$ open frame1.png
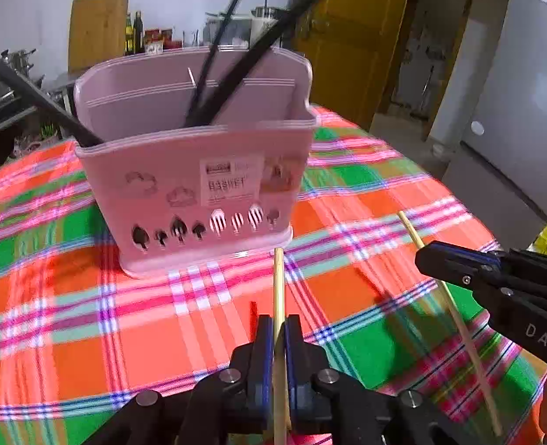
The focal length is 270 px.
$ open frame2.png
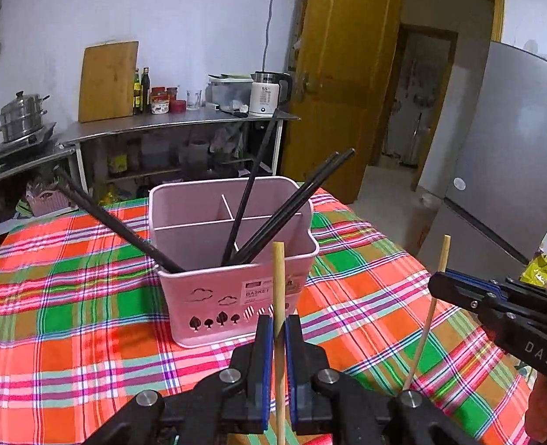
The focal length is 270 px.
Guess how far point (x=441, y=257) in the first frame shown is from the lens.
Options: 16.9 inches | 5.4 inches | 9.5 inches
5.4 inches
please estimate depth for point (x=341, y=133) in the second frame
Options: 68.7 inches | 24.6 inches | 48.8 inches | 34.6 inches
68.7 inches
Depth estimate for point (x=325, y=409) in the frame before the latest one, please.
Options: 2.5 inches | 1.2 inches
2.5 inches
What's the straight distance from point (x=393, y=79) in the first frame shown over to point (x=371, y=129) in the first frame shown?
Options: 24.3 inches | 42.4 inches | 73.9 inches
42.4 inches
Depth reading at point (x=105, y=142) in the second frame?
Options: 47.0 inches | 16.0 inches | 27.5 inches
47.0 inches
